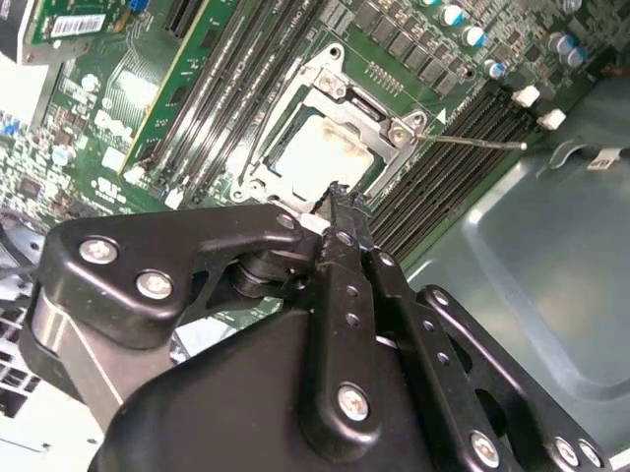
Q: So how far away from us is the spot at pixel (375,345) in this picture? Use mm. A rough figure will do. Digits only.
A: 79
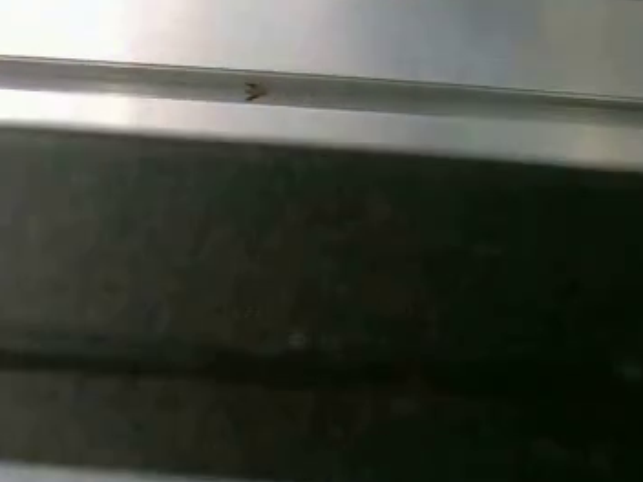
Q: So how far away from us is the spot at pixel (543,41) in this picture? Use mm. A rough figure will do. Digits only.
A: 217
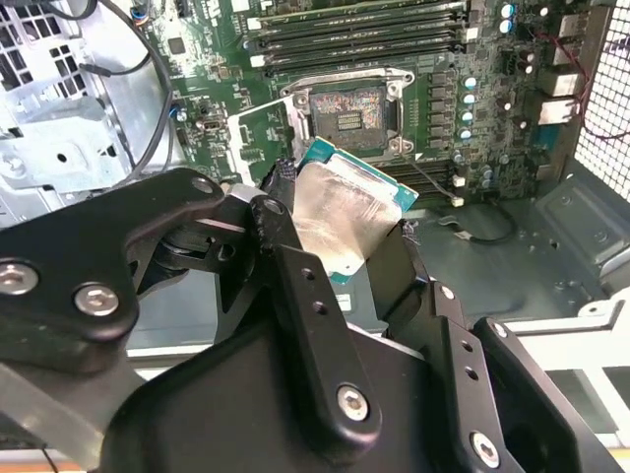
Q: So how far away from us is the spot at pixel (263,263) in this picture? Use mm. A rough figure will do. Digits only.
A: 93
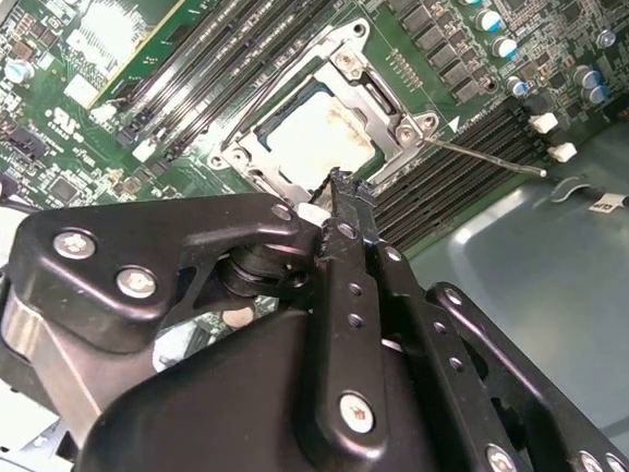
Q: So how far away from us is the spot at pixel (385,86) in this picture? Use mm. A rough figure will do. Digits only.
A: 197
